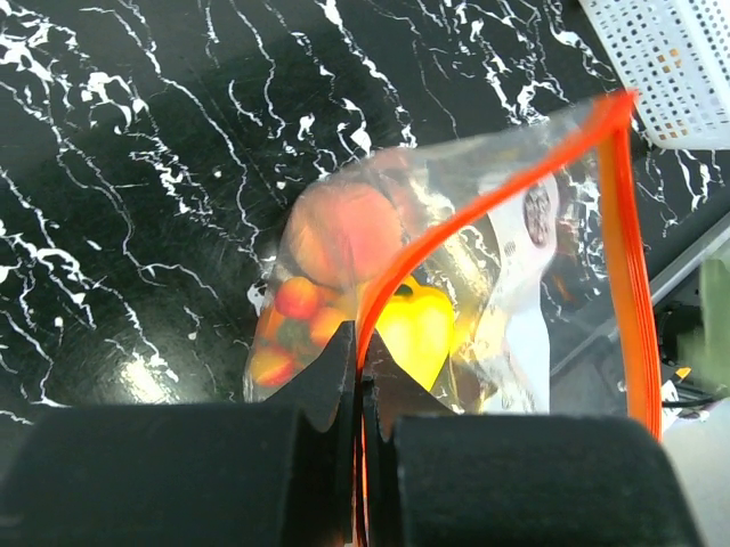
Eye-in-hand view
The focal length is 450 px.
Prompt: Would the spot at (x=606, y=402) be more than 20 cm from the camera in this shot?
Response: Yes.

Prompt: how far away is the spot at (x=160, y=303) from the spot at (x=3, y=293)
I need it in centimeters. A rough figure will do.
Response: 10

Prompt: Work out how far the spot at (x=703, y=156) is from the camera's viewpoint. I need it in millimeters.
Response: 494

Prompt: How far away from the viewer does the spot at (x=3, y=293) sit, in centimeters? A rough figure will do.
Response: 30

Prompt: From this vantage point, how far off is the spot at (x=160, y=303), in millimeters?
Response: 333

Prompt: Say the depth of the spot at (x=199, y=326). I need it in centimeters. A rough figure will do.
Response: 34

